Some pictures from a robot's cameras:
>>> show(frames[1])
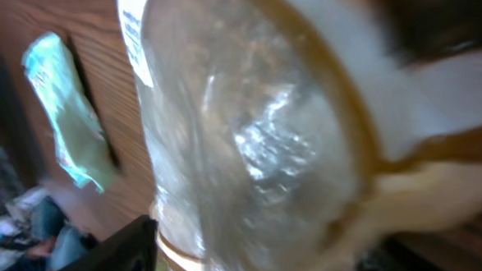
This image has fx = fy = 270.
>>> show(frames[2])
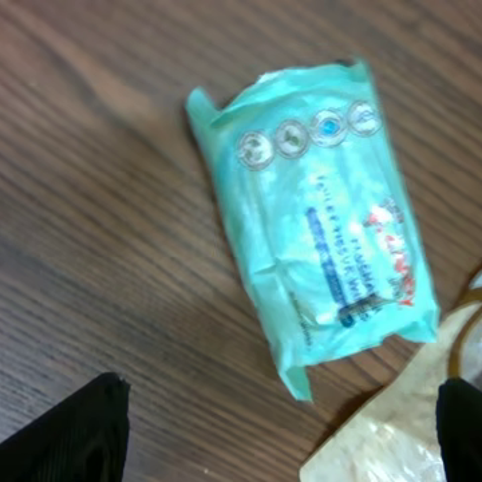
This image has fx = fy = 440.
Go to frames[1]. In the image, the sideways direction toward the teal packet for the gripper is left.
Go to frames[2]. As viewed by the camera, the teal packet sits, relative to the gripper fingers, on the right.
